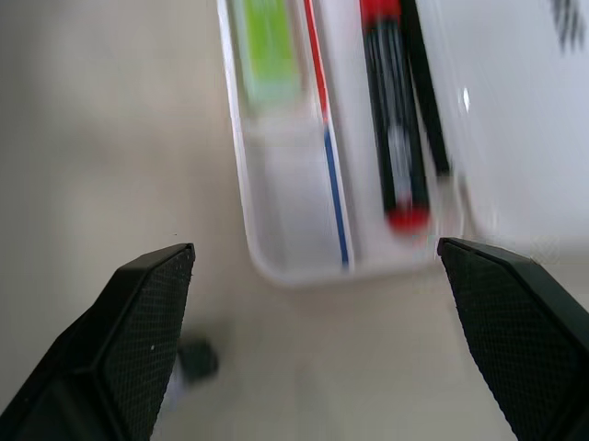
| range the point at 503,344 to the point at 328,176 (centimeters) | 10.9 |
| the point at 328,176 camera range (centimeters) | 16.8 |
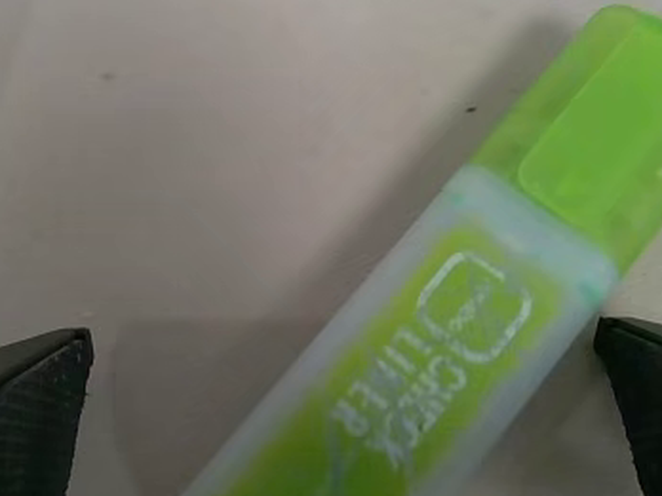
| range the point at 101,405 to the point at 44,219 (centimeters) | 3.0 |
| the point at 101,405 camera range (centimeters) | 10.2 |
